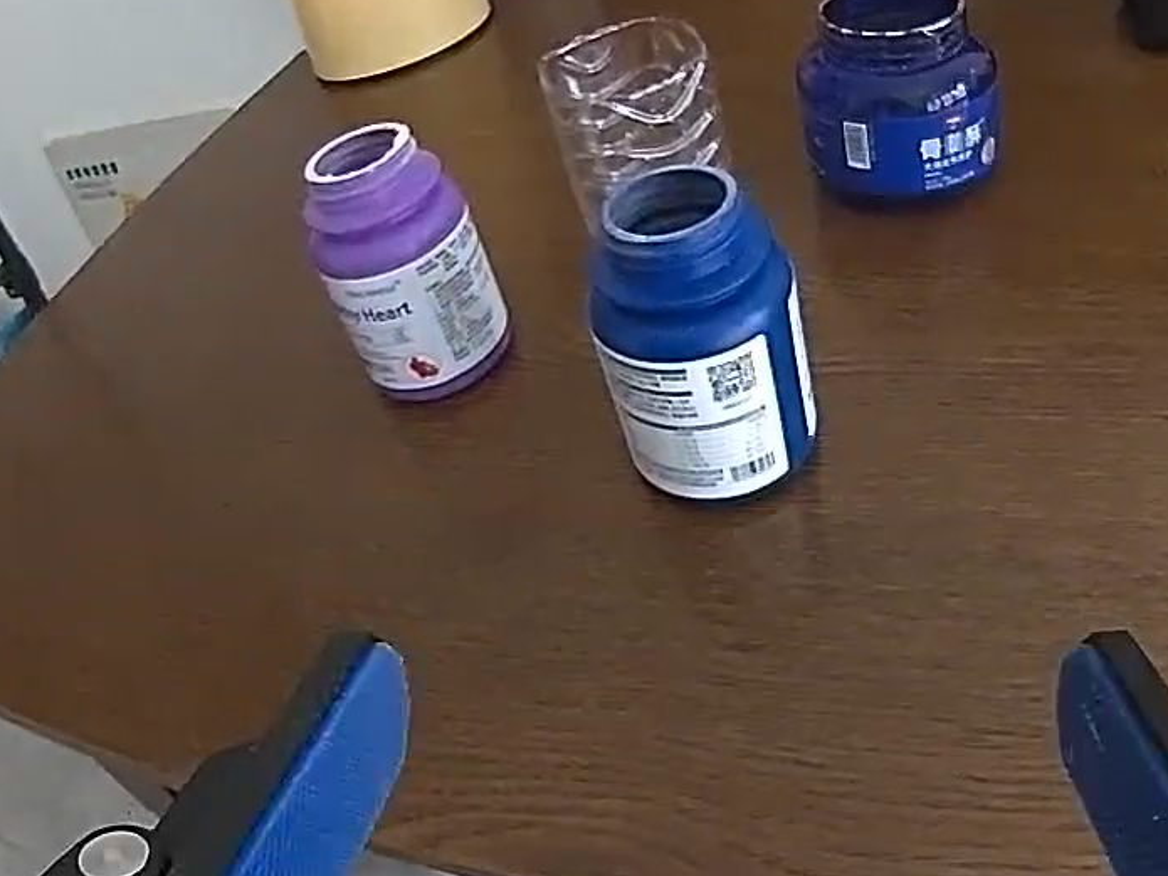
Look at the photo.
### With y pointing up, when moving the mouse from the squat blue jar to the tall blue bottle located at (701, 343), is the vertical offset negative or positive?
negative

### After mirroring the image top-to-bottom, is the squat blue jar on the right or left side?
right

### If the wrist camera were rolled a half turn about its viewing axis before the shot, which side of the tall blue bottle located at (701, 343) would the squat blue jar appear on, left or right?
left

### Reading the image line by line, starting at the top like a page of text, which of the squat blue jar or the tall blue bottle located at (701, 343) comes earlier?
the squat blue jar

